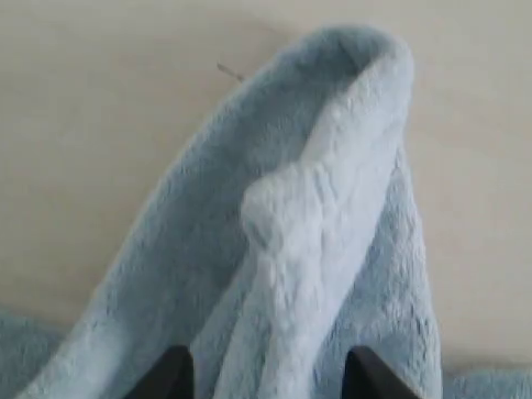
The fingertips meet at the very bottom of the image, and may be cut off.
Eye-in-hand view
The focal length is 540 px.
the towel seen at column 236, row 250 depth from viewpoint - 21 centimetres
